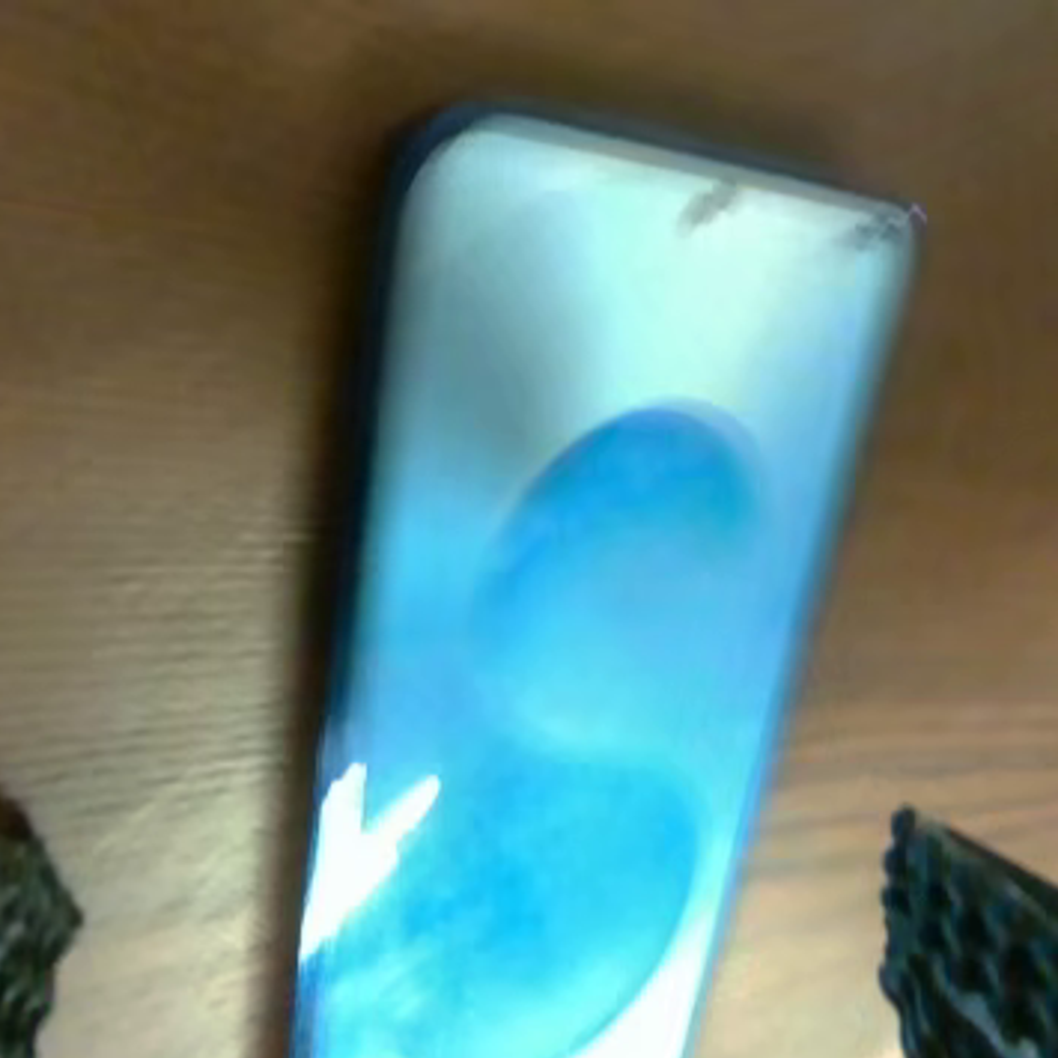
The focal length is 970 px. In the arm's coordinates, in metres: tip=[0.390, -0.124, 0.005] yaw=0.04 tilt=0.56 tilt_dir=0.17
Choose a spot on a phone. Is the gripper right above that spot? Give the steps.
Phone: pixel (642, 293)
Going straight down, the gripper lands at: (384, 787)
Offset right in the picture: about 0.033 m
Offset up in the picture: about 0.053 m
Picture right, in the arm's axes = (cos(yaw), sin(yaw)) = (cos(0.04), sin(0.04)) = (0.999, 0.040)
Picture up, in the arm's axes = (-sin(yaw), cos(yaw)) = (-0.040, 0.999)
Move = offset right * picture right + offset up * picture up = 0.033 * (0.999, 0.040) + 0.053 * (-0.040, 0.999) = (0.031, 0.054) m
Goal = tip + move = (0.390, -0.124) + (0.031, 0.054) = (0.421, -0.070) m
Distance to move = sqrt(0.031^2 + 0.054^2) = 0.062 m
Lined up (within 0.02 m)? 0.062 >= 0.02, so no
